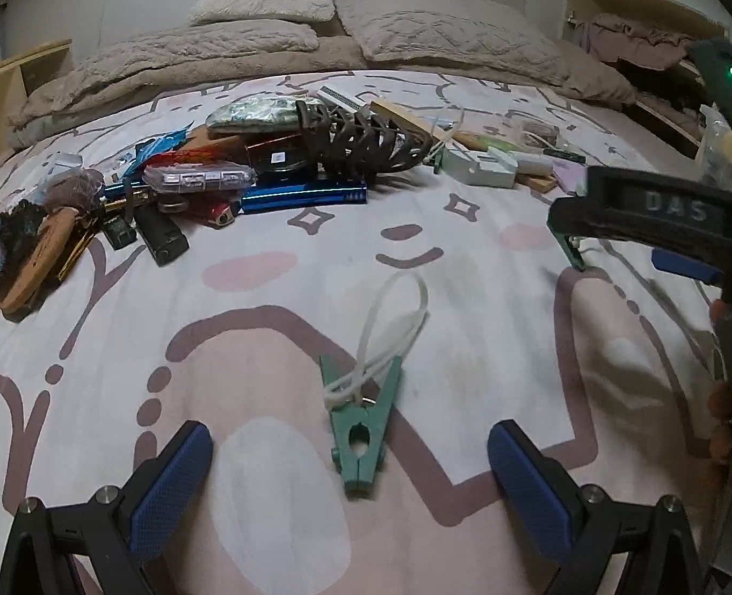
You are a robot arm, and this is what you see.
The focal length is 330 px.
In terms of distance from the camera, by what margin does the blanket @ <485, 295> exceed the green peg @ <360, 428> (centimetres)?
5.3
what is distance of the surface at <449, 476> to the camera
Give it in centimetres.
9.5
What's farther from the viewpoint: the surface at <565, 397> or the surface at <195, 252>?
surface at <195, 252>
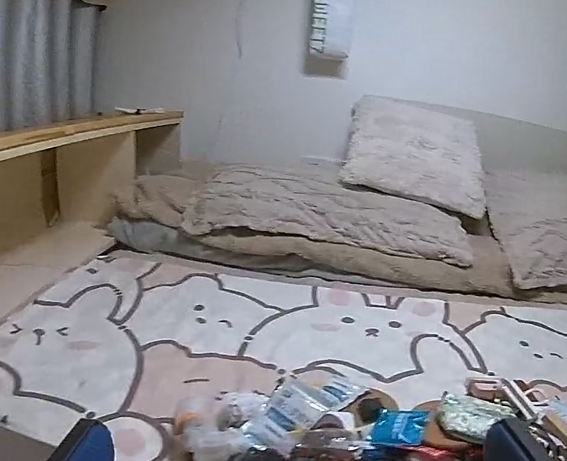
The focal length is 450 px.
In terms of distance from the camera, by what margin does the surface at <71, 43> exceed the surface at <139, 378> (centimetres)?
61.7
what is distance of the surface at <92, 210> to the camera
Give it in centimetres.
112.9
What's farther from the viewpoint: the surface at <448, 56> or the surface at <469, 274>?
surface at <448, 56>
